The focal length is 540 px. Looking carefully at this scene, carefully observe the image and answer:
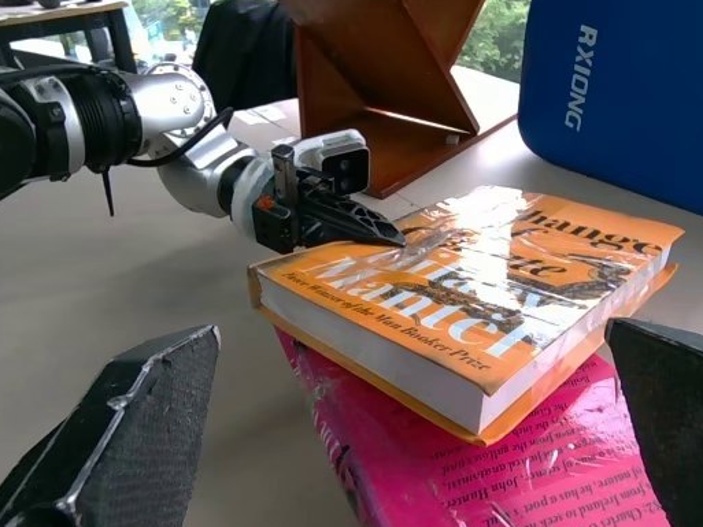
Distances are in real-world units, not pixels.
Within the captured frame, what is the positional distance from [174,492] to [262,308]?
0.767 ft

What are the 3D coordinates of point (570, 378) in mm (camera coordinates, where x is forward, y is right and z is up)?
(264, 109, -57)

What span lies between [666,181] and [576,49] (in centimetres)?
13.7

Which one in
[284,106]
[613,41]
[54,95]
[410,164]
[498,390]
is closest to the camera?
[498,390]

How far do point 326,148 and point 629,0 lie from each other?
271mm

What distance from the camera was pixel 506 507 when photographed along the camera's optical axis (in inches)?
8.08

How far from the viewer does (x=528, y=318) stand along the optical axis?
24.1cm

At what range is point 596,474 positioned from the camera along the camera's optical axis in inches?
8.52

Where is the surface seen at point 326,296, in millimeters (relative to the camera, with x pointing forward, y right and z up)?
(273, -12, -17)

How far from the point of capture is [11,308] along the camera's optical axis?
1.352ft

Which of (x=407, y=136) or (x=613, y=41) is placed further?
(x=407, y=136)

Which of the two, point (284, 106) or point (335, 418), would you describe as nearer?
point (335, 418)

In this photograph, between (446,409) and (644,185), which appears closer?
(446,409)

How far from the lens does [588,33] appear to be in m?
0.452

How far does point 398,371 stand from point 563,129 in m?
0.364

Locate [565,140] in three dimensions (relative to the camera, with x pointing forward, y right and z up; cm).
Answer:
(50.5, 20.0, 11.6)

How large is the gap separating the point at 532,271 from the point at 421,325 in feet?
0.260

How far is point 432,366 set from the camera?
8.51 inches

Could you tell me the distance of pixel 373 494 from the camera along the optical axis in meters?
0.216

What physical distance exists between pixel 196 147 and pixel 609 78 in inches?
13.46

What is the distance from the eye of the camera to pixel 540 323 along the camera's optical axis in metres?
0.237

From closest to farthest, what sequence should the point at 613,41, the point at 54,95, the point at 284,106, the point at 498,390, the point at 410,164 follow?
the point at 498,390 → the point at 54,95 → the point at 613,41 → the point at 410,164 → the point at 284,106

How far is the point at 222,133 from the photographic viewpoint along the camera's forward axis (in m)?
0.399
